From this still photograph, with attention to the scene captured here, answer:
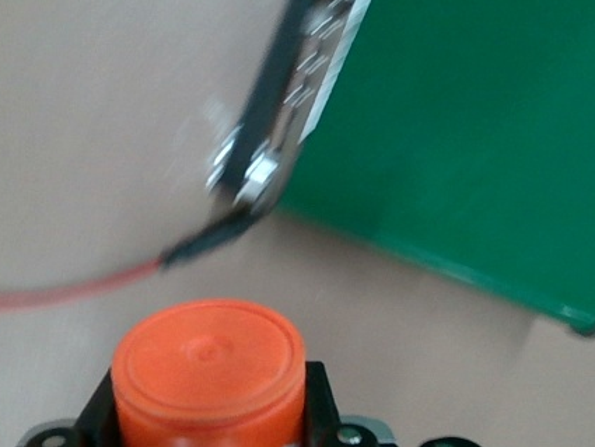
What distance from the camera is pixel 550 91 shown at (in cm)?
22.0

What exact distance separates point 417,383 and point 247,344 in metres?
0.207

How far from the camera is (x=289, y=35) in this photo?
0.715 ft

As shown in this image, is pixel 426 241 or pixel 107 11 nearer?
pixel 426 241

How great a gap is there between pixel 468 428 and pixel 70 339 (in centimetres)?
22.4

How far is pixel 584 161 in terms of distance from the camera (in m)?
0.227

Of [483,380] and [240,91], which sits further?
[483,380]

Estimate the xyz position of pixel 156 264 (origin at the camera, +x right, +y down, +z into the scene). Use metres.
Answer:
(-0.073, 0.021, 0.275)

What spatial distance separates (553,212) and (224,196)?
5.86 inches

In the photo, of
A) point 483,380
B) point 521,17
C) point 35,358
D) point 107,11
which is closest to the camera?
point 521,17

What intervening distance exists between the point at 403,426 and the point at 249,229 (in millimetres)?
142

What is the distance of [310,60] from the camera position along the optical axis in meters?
0.214

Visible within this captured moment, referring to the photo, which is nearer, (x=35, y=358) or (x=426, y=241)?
(x=426, y=241)

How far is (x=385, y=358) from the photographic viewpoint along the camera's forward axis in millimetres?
305

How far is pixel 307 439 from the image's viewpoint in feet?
0.426

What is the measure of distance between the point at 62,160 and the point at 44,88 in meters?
0.036

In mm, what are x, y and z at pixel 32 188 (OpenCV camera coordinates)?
(-132, -17, 259)

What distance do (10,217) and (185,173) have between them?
0.295 feet

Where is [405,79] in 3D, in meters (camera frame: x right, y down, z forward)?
(0.041, -0.056, 0.210)

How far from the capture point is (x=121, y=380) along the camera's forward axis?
0.394 ft

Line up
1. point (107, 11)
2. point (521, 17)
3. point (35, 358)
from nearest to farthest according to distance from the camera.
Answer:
point (521, 17)
point (107, 11)
point (35, 358)

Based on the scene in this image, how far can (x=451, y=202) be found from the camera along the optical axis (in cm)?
22.3

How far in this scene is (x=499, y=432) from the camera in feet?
1.064
